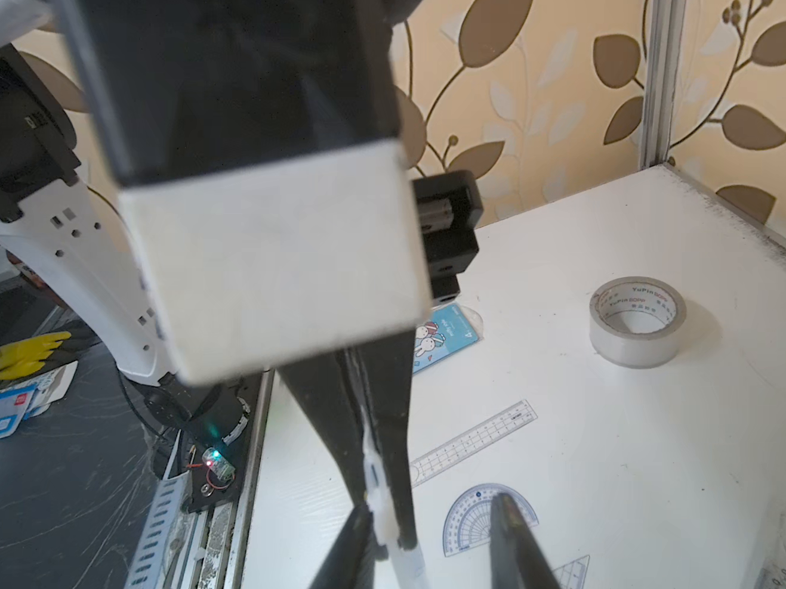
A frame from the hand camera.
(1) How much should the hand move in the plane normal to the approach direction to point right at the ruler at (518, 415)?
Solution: Right by 103 mm / down by 218 mm.
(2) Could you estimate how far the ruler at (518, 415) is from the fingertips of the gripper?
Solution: 369 mm.
